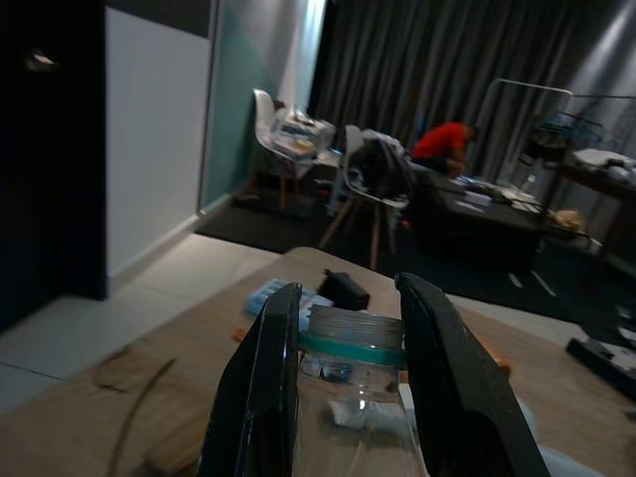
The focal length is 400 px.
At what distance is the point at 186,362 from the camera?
13.95 inches

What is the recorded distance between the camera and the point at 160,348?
1.198 feet

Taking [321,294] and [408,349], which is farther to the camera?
[321,294]

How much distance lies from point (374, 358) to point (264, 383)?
0.033m

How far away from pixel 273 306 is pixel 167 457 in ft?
0.754

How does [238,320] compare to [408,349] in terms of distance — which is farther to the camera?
[238,320]

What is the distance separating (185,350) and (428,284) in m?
0.320

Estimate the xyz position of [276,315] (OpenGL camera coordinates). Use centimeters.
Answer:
(-1.0, -1.8, -9.0)

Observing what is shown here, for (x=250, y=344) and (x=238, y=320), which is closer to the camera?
(x=250, y=344)

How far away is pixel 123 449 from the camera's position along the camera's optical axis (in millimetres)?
264

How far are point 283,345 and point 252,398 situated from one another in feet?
0.044

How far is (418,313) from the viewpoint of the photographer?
0.295ft

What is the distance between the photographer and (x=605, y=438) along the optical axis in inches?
14.51

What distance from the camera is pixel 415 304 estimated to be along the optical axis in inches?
3.66

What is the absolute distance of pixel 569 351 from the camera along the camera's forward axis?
51.1 centimetres

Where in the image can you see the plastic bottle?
[350, 398]

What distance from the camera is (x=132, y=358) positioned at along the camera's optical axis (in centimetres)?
34.6

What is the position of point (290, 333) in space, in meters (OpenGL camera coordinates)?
(-0.006, -0.021, -0.086)
